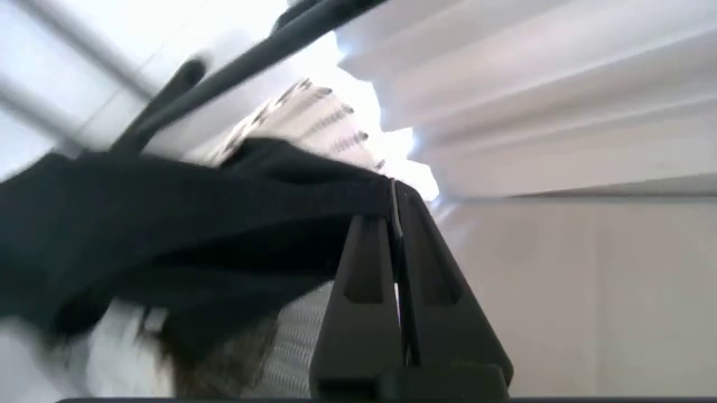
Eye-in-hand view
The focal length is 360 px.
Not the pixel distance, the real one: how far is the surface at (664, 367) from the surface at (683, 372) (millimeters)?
They're about 29 mm apart.
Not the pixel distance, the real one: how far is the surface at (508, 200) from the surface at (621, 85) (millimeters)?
They're about 470 mm apart.
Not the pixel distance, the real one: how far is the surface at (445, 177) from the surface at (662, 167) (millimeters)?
They're about 570 mm apart.
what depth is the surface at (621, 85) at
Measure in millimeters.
Its depth is about 759 mm.
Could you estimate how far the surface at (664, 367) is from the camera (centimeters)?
Maybe 74.0 cm.
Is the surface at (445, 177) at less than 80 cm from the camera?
No
